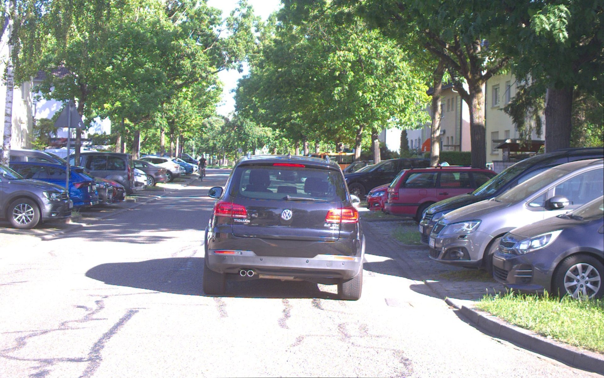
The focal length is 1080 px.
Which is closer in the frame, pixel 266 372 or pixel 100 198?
pixel 266 372

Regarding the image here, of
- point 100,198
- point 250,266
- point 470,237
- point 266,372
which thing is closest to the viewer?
point 266,372

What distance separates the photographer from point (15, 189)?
79.8ft

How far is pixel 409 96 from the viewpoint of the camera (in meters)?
54.0

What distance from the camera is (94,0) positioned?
2909 centimetres

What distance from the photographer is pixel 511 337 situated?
1039 cm

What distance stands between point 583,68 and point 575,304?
10150 millimetres

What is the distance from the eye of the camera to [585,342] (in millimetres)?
9429

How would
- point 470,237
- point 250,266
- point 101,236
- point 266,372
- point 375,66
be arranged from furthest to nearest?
point 375,66 → point 101,236 → point 470,237 → point 250,266 → point 266,372

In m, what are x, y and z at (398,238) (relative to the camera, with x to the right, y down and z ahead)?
(2.09, 1.12, 22.85)

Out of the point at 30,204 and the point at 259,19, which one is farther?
the point at 259,19

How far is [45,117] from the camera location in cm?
6658

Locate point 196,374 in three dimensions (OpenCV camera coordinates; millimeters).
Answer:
(-760, 1379, 7934)

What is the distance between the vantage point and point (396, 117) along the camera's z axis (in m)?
56.4

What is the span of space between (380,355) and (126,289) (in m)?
5.27

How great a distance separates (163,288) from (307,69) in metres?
44.3

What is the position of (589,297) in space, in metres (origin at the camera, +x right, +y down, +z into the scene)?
(3.26, 1.25, 12.13)

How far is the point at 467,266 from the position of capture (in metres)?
15.0

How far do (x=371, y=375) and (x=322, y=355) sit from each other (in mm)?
780

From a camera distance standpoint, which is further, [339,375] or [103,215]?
[103,215]

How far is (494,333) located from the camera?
35.5 ft

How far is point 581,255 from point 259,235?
147 inches

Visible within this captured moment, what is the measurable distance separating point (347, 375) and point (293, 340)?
1.64 meters
